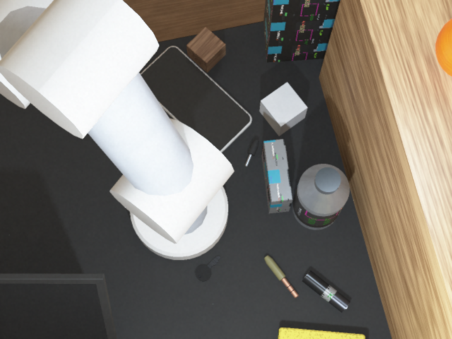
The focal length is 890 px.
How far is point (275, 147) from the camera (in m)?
1.124
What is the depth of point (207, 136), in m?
1.195
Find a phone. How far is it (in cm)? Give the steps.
Location: (195, 98)
Opposite edges: (153, 62), (235, 139)
Size in pixels = √((235 − 153)² + (139 − 62)²) = 112 px
Physical size ≈ 15.8 cm
Distance = focal length × physical size ÷ size in pixels = 890 × 15.8 ÷ 112 = 125.6 cm
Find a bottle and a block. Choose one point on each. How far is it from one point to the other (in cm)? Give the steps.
Bottle: pixel (320, 196), depth ≈ 105.1 cm
Block: pixel (283, 109), depth ≈ 116.7 cm
Difference across the image ≈ 11.7 cm
Depth difference = 116.7 − 105.1 = 11.6 cm
Total distance = √(difference across the image² + depth difference²) = √(11.7² + 11.6²) = 16.5 cm
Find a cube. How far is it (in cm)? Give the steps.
Location: (206, 49)
Opposite edges: (194, 37), (218, 61)
Size in pixels = √((218 − 194)² + (61 − 37)²) = 34 px
Physical size ≈ 4.5 cm
Distance = focal length × physical size ÷ size in pixels = 890 × 4.5 ÷ 34 = 117.8 cm
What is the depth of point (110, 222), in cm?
117.4
